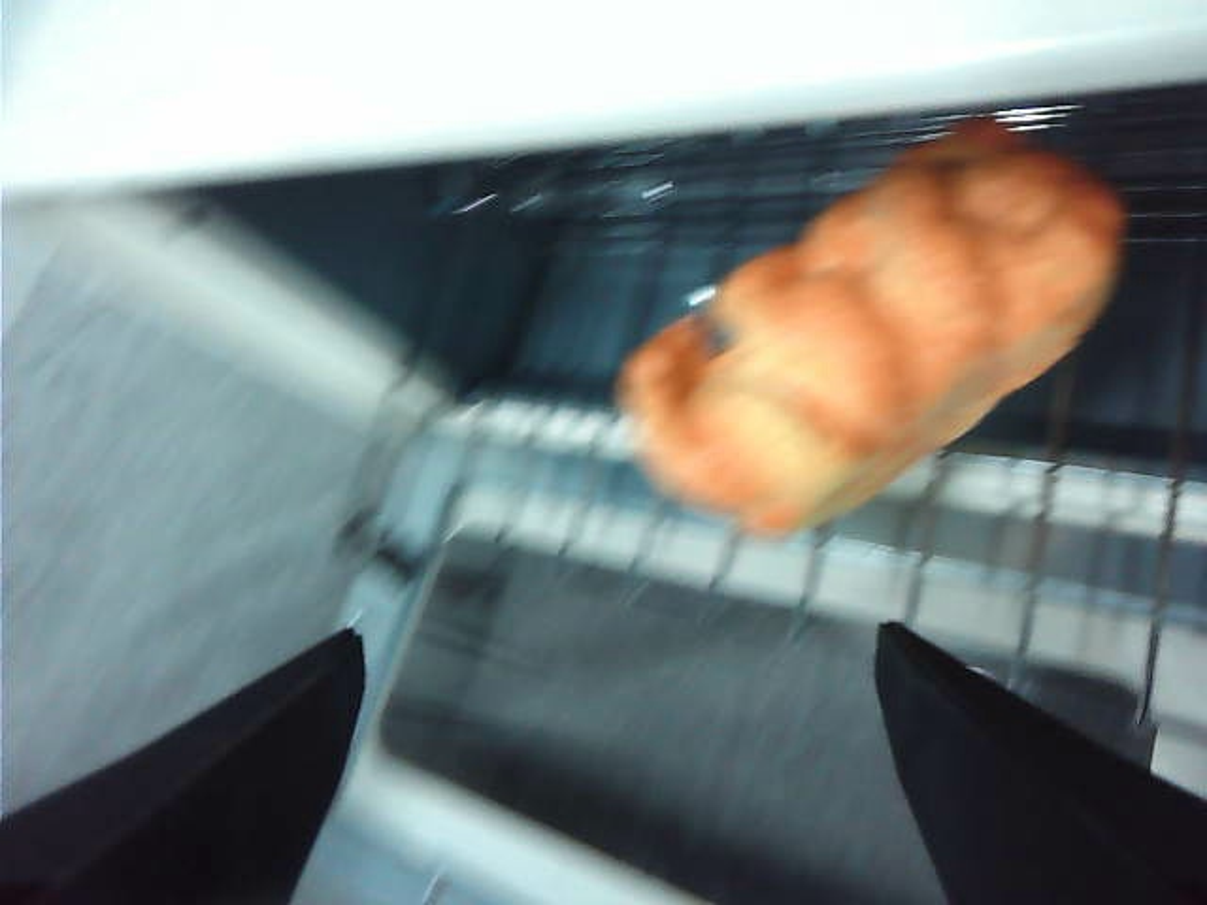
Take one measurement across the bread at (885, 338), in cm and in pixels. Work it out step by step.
Actual size: about 5.7 cm
Edges: (807, 226), (955, 438)
Apparent size = sqrt((955 - 807)^2 + (438 - 226)^2) = 259 px
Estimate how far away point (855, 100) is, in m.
0.09
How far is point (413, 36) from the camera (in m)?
0.13
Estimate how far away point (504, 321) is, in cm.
33.9
